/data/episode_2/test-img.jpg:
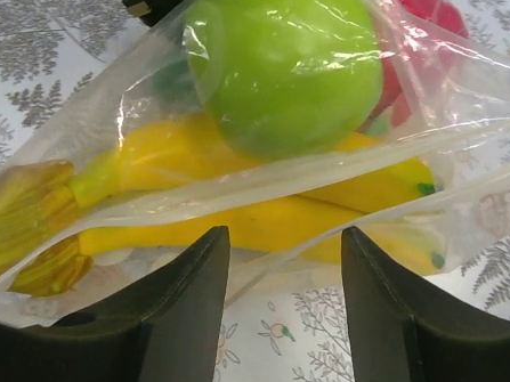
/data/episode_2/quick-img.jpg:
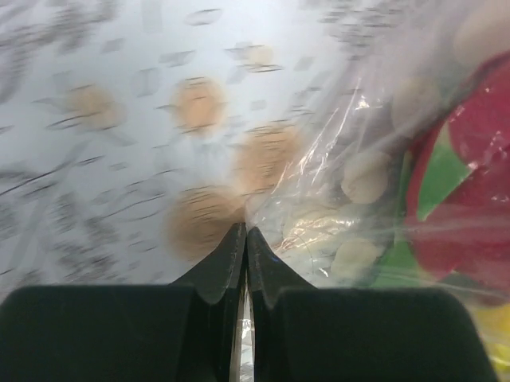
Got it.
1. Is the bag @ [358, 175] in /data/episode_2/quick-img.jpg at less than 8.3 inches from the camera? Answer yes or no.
Yes
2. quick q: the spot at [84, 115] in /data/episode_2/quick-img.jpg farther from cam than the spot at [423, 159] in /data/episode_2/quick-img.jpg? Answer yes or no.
No
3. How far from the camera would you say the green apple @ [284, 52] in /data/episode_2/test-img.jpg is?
~6.0 inches
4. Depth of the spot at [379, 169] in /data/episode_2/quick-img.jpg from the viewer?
~6.0 inches
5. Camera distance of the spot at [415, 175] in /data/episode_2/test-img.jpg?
~7.4 inches
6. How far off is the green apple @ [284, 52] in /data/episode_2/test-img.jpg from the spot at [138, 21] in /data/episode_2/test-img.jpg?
~7.7 inches
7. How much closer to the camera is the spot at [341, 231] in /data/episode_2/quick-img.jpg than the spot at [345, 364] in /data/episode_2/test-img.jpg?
4.1 inches
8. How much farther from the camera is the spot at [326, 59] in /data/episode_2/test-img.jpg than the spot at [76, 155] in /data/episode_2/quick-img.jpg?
1.4 inches
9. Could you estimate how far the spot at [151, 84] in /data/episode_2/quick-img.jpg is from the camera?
~4.5 inches
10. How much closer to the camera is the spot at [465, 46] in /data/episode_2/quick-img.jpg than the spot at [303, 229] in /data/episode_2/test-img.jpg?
2.7 inches
